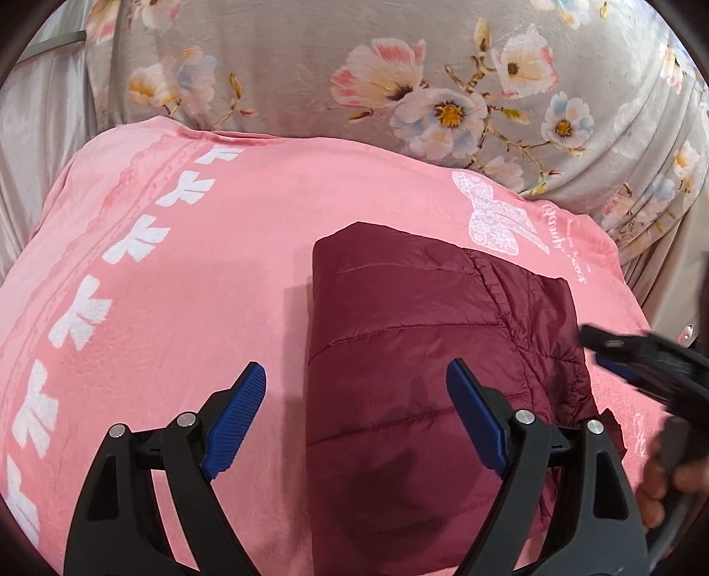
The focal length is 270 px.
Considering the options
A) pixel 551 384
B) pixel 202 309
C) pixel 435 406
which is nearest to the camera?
pixel 435 406

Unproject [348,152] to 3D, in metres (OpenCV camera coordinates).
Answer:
(-0.013, -0.296, 0.538)

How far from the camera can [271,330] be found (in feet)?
0.887

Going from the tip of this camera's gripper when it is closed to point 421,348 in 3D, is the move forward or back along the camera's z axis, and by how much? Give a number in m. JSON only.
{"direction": "forward", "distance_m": 0.033}

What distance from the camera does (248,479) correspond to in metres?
0.165

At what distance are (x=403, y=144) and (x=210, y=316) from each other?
55.9 cm

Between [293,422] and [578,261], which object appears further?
[578,261]

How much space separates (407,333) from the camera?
170mm

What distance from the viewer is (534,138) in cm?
48.2

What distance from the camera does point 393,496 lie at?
0.106 m

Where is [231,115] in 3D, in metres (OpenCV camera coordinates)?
(-0.291, -0.413, 0.505)

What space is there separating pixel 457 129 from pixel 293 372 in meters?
0.598

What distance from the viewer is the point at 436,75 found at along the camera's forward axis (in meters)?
0.408

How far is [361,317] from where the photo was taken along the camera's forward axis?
183mm

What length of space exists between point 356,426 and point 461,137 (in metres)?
0.638

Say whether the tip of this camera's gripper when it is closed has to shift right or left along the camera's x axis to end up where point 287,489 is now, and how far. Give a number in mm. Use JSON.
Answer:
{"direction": "left", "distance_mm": 52}

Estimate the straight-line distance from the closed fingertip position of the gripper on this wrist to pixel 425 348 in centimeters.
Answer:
5.6

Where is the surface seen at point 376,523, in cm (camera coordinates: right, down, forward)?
(1.1, 11.5, 9.7)

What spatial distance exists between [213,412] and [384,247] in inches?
7.15

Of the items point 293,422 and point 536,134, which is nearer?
point 293,422

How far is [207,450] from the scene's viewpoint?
0.194ft

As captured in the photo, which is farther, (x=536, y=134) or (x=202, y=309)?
(x=536, y=134)

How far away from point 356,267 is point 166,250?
289 millimetres

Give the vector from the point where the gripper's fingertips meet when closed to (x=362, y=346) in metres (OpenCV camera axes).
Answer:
(0.006, 0.001, 0.038)

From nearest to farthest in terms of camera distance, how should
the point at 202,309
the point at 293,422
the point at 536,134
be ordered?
the point at 293,422 < the point at 202,309 < the point at 536,134

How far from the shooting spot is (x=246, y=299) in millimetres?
292
